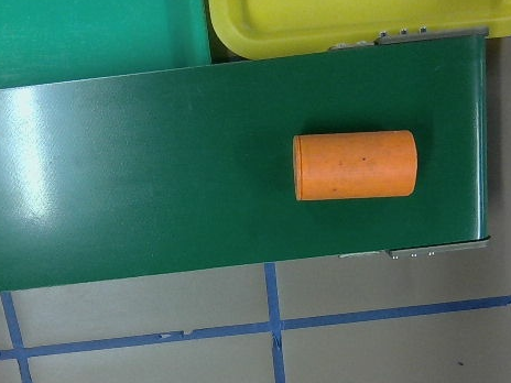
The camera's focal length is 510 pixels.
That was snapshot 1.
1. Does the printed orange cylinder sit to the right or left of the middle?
right
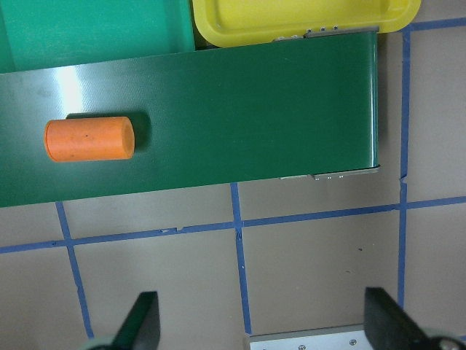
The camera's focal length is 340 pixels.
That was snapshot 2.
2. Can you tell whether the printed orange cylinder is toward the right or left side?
left
